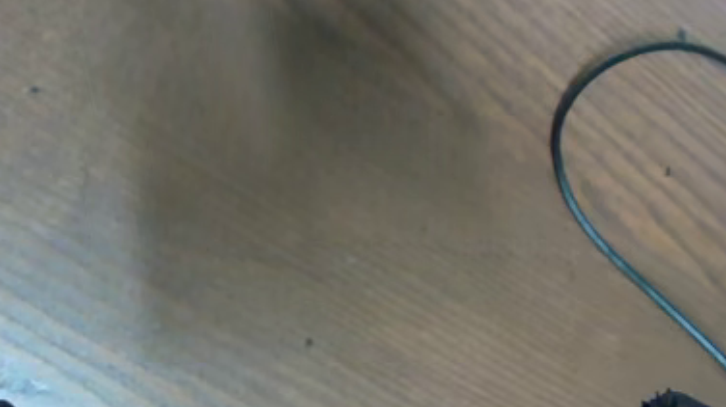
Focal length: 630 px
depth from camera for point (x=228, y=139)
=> Approximately 261 millimetres
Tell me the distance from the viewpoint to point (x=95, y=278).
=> Approximately 235 millimetres
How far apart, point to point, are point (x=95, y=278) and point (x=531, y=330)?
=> Approximately 199 millimetres
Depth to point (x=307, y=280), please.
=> Approximately 266 millimetres
